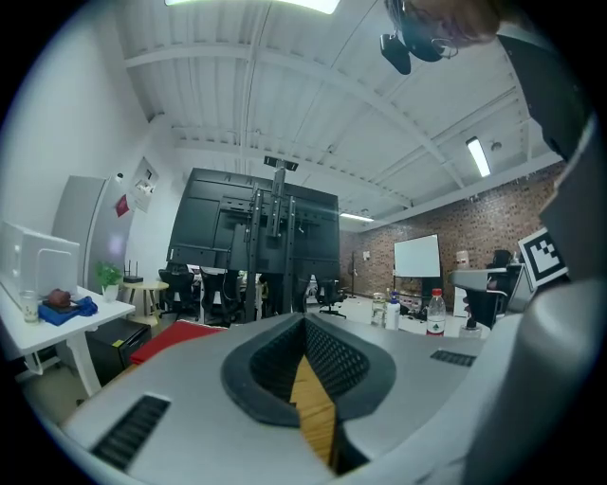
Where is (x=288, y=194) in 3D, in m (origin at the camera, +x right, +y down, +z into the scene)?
(-0.118, -0.369, 1.140)

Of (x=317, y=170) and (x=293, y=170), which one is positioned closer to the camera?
(x=293, y=170)

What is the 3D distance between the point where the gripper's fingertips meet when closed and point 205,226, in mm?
1021

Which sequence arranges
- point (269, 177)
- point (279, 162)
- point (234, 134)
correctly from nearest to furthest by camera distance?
point (279, 162)
point (234, 134)
point (269, 177)

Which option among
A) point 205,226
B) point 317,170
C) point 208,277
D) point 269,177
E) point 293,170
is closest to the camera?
point 205,226

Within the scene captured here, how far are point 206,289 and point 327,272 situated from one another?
1724 mm

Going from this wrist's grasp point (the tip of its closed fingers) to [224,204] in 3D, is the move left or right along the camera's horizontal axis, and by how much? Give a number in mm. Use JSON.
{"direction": "left", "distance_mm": 524}

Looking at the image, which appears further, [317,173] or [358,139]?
[317,173]

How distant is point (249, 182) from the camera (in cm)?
104.4

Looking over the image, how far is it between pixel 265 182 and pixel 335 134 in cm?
170.9

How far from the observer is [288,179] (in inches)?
129.90

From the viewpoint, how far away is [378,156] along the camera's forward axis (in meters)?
2.315

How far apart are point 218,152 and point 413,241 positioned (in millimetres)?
4707

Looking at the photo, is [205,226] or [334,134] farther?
[334,134]

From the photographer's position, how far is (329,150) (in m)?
2.324

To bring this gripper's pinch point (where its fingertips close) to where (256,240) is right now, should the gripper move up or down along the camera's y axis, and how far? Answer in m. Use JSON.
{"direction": "up", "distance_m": 0.049}

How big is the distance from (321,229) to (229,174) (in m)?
0.878

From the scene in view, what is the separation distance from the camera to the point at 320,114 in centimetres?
162.4

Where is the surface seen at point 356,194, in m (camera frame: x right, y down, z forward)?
(1.499, -1.273, 3.817)

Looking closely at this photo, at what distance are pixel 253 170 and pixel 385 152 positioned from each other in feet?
8.981

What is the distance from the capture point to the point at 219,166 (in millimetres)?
2698

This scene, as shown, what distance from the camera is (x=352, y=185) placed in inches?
122.44

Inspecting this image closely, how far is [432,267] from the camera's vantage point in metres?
2.560

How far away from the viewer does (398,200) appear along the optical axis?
11.665 ft

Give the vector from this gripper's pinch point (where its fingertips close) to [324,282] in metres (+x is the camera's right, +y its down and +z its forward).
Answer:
(0.437, 0.840, 2.741)

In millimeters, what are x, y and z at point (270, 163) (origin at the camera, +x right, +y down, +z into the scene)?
(-265, -626, 1078)

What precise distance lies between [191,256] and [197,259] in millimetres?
51
